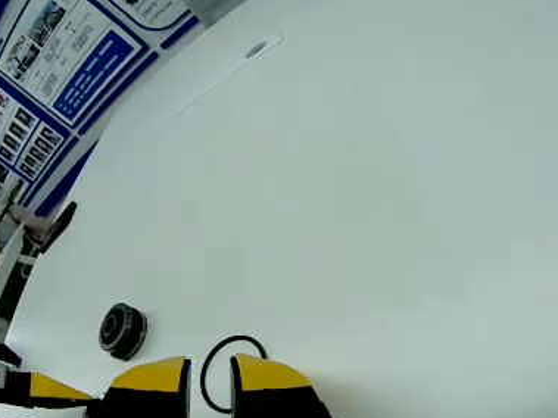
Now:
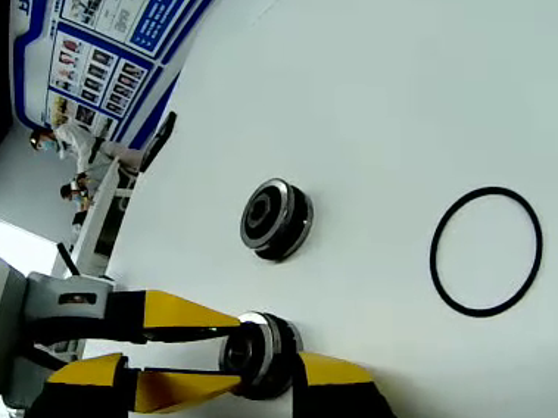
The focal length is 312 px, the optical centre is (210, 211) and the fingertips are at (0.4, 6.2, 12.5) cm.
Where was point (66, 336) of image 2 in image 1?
out of view
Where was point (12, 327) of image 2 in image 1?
out of view
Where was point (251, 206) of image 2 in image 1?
[105, 321]
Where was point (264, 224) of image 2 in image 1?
[112, 335]
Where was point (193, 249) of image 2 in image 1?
[72, 339]
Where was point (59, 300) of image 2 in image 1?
out of view
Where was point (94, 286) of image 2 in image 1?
out of view
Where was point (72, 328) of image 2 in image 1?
out of view
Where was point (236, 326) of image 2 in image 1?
[89, 400]
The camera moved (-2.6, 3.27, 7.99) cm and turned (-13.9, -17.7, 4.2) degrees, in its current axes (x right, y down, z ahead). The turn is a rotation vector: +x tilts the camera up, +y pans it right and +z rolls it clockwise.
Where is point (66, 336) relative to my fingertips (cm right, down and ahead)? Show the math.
In image 1: out of view, so can't triangulate
Depth: about 15.0 cm
Right of the camera: about -8.0 cm
Down from the camera: about 7.0 cm
From the fingertips = (right, down, depth) - fingertips = (-8.0, 7.0, 15.0) - (0.4, 6.2, 12.5) = (-8.4, 0.8, 2.5) cm
If I closed now, would that point be between the fingertips? no
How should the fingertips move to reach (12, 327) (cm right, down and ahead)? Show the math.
In image 1: out of view, so can't triangulate
Depth: about 13.4 cm
Right of the camera: about -10.6 cm
Down from the camera: about 6.2 cm
From the fingertips = (right, down, depth) - fingertips = (-10.6, 6.2, 13.4) - (0.4, 6.2, 12.5) = (-11.0, 0.0, 0.9) cm
If I closed now, would that point be between the fingertips? no
